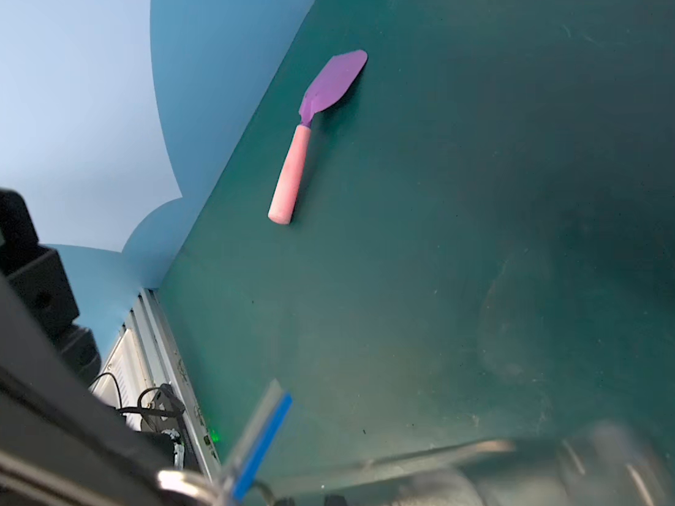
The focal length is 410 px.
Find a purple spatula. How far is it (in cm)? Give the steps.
Position in the image: (330, 85)
Opposite edges: (269, 217), (347, 53)
Size in the image = √((347 - 269)² + (217 - 53)²) = 182 px
True size ≈ 20.1 cm
Distance = focal length × true size / size in the image = 410 × 20.1 / 182 = 45.3 cm
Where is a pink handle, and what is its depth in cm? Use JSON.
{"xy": [294, 164], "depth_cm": 45.2}
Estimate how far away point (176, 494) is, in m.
0.07
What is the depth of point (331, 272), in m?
0.39
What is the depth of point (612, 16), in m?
0.28
